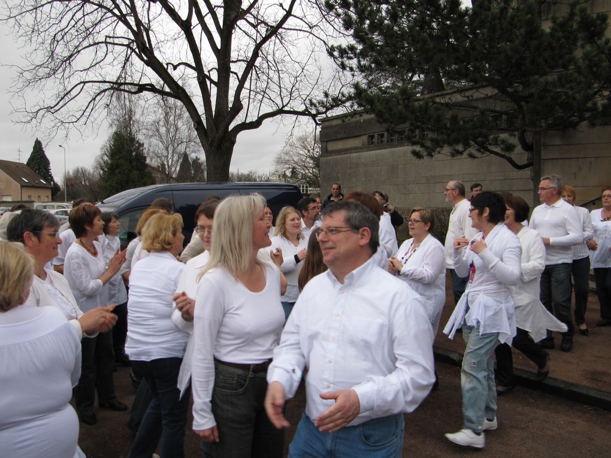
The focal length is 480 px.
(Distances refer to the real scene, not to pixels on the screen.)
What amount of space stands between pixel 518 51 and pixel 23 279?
30.8ft

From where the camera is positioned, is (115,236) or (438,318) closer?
(438,318)

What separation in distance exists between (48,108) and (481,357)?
559 inches

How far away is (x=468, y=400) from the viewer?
12.1ft

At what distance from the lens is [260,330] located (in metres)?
2.46

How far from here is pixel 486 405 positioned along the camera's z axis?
12.9 feet

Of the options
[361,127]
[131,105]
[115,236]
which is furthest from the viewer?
[131,105]

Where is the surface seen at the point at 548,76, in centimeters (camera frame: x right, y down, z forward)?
(486, -304, 950)

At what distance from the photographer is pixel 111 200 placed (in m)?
9.06

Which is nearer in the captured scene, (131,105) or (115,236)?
(115,236)

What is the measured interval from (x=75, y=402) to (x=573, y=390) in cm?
488

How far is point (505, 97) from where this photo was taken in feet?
41.7

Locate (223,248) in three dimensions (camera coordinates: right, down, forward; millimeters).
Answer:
(-432, 104, 2512)

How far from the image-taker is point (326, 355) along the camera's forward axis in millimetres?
2006

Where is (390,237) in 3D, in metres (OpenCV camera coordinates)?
(1.11, 0.11, 6.16)

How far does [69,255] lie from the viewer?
4.31m

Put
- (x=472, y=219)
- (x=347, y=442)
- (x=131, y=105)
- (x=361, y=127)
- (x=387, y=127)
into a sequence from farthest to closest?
(x=131, y=105)
(x=361, y=127)
(x=387, y=127)
(x=472, y=219)
(x=347, y=442)

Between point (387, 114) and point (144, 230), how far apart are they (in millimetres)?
8017

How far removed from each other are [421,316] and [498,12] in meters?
8.74

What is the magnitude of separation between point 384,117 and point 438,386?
22.4ft

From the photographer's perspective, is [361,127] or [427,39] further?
[361,127]

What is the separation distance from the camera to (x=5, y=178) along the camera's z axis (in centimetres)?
6300

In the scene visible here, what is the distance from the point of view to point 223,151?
14742 millimetres
